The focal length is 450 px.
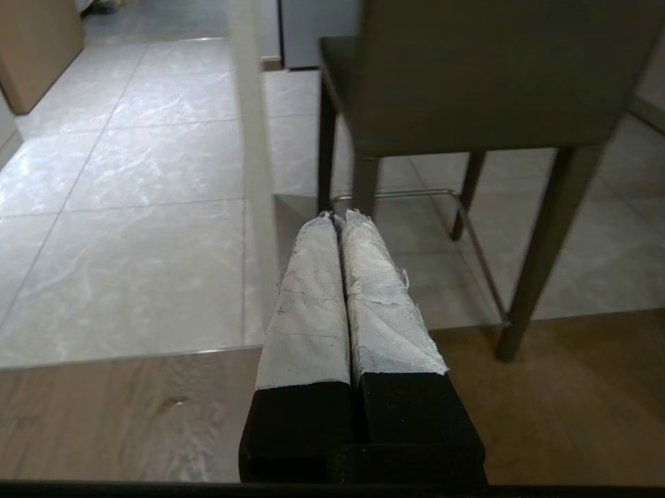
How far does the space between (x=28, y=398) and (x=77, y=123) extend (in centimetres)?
142.6

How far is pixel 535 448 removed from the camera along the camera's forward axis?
0.900 m

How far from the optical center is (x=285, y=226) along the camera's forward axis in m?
1.398

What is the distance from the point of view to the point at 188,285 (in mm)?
1195

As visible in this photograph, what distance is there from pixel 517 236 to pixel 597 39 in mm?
870

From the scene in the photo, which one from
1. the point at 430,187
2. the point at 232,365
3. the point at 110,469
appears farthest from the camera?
the point at 430,187

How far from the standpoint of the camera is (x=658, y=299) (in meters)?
1.205

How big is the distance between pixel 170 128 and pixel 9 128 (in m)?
0.628

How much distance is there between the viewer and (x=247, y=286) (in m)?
1.198

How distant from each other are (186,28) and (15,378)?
8.732 feet

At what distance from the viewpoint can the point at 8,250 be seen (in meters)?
1.285

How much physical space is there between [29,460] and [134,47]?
2.571m

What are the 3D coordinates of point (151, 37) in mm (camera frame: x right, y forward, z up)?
(-1164, 2822, 1359)

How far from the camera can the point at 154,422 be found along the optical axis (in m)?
0.901

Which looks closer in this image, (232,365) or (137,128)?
(232,365)

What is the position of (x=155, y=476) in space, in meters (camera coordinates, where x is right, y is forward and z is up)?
(-0.335, 0.819, -0.431)

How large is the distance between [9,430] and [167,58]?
2231 millimetres

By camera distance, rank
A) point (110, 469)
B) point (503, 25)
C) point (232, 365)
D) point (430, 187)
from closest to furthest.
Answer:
point (503, 25) < point (110, 469) < point (232, 365) < point (430, 187)

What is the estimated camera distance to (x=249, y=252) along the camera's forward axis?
1.300 m

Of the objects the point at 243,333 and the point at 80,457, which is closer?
the point at 80,457

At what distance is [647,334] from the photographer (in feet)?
3.674

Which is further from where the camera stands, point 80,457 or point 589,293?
point 589,293

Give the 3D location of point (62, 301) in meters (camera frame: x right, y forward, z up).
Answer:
(-0.716, 1.138, -0.139)
